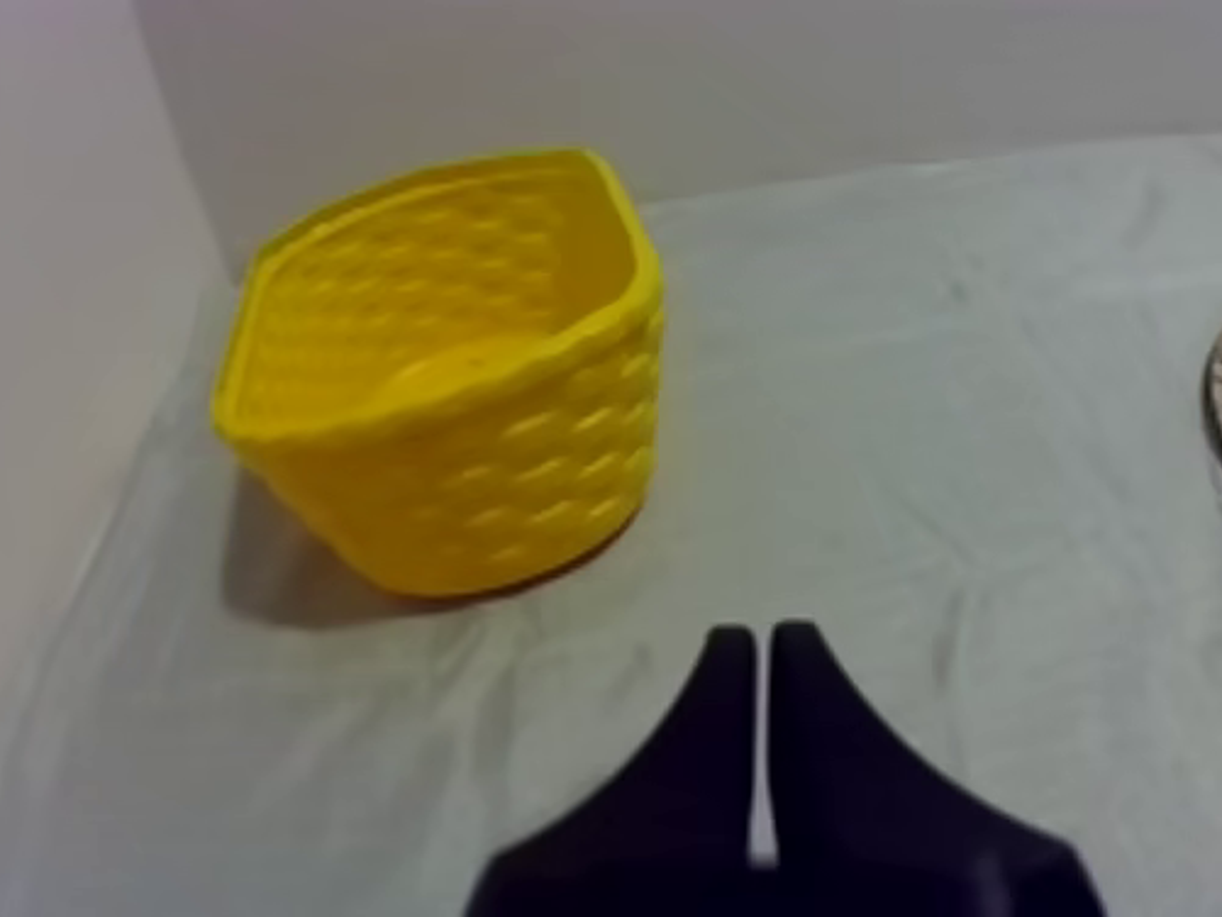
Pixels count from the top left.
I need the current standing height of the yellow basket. 12 cm
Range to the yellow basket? 53 cm
